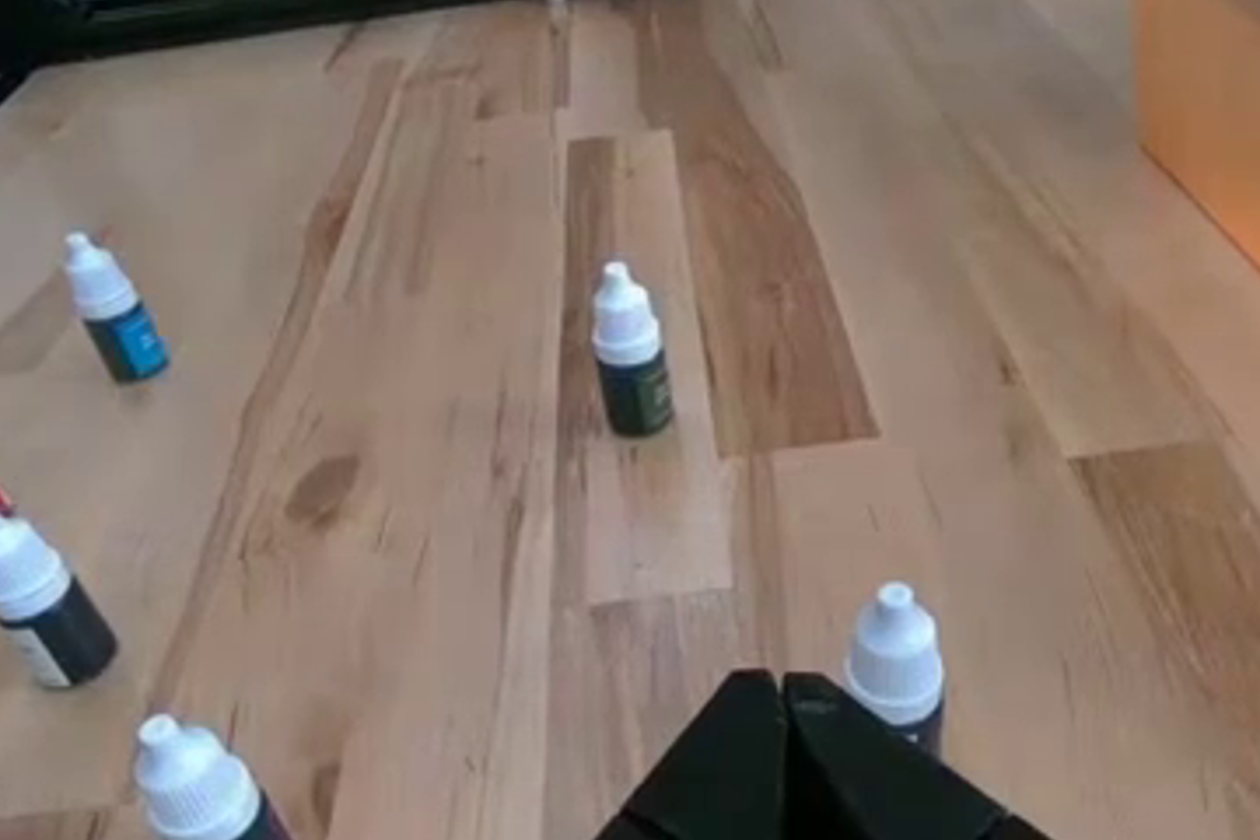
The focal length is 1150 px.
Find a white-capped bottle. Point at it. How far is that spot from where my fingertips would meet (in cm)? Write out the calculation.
Where the fingertips would meet: at (779, 718), depth ~ 10.9 cm
White-capped bottle: at (897, 638), depth ~ 19.7 cm
Forward = object depth - fingertip depth = 19.7 - 10.9 = 8.8 cm
Right of the fingertips ~ 2.9 cm
Down from the fingertips ~ 0.1 cm
Total distance = sqrt(forward**2 + right**2 + down**2) = sqrt(8.8**2 + 2.9**2 + 0.1**2) = 9.3 cm
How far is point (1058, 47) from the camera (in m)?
0.499
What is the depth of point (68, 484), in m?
0.335
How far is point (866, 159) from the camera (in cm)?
43.6
